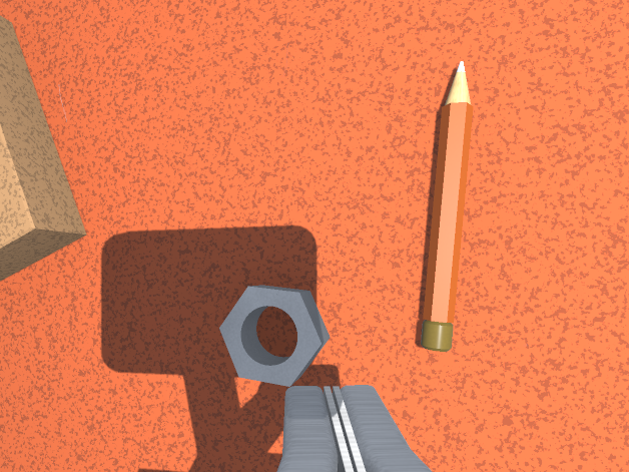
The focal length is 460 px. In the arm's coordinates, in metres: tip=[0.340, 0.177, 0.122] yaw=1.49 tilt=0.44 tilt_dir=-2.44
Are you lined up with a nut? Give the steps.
Nut: pixel (249, 345)
Going straight down, the gripper lands at: (352, 370)
Gap right in the image ≈ -0.035 m
Gap up in the image ≈ 0.009 m
Image right, in the arm's axes = (cos(yaw), sin(yaw)) = (cos(1.49), sin(1.49)) = (0.081, 0.997)
Image up, in the arm's axes = (-sin(yaw), cos(yaw)) = (-0.997, 0.081)
Move = gap right × image right + gap up × image up = -0.035 × (0.081, 0.997) + 0.009 × (-0.997, 0.081) = (-0.012, -0.034) m
New position = tip + move = (0.340, 0.177) + (-0.012, -0.034) = (0.328, 0.143) m
Length of the move = √((-0.012)² + (-0.034)²) = 0.036 m
Lined up (within 0.02 m)? 0.036 ≥ 0.02, so no
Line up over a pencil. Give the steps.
Pencil: pixel (448, 216)
Going straight down, the gripper lands at: (352, 370)
Gap right in the image ≈ 0.033 m
Gap up in the image ≈ 0.053 m
Image right, in the arm's axes = (cos(yaw), sin(yaw)) = (cos(1.49), sin(1.49)) = (0.081, 0.997)
Image up, in the arm's axes = (-sin(yaw), cos(yaw)) = (-0.997, 0.081)
Move = gap right × image right + gap up × image up = 0.033 × (0.081, 0.997) + 0.053 × (-0.997, 0.081) = (-0.050, 0.037) m
New position = tip + move = (0.340, 0.177) + (-0.050, 0.037) = (0.290, 0.214) m
Length of the move = √((-0.050)² + 0.037²) = 0.062 m
Lined up before the move (within 0.02 m)? 0.062 ≥ 0.02, so no
